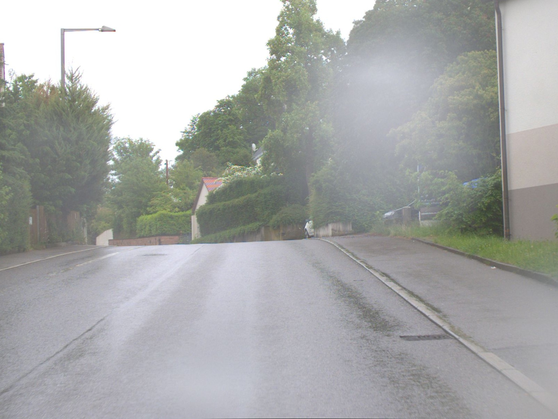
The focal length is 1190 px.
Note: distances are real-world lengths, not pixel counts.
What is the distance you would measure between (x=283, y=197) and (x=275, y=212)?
4.58 feet

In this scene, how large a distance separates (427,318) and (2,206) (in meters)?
19.0

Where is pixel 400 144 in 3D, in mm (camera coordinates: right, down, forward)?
(4039, -2127, 39573)

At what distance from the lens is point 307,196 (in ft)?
248

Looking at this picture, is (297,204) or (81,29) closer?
(81,29)

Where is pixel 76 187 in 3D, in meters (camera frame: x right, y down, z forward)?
(-6.73, -0.72, 39.74)

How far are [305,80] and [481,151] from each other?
40.0 metres

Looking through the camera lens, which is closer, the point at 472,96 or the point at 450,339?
the point at 450,339

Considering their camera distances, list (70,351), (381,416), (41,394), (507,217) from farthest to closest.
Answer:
(507,217) > (70,351) > (41,394) > (381,416)

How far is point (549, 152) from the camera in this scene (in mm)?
26177

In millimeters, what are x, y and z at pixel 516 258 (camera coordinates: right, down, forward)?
(4091, 847, 20537)

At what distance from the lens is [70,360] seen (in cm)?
1098

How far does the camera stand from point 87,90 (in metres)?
41.6

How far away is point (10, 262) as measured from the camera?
2806cm

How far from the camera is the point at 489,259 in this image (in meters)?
22.6

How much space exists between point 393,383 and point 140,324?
17.5 feet

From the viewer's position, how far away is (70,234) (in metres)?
42.0

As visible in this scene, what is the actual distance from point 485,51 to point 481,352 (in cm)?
3148

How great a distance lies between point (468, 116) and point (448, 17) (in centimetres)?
623

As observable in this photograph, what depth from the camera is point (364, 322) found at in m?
13.9

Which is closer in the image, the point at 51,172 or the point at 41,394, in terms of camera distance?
the point at 41,394

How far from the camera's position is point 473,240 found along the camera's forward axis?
94.2ft

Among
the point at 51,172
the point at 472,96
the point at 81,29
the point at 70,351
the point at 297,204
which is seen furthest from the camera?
the point at 297,204
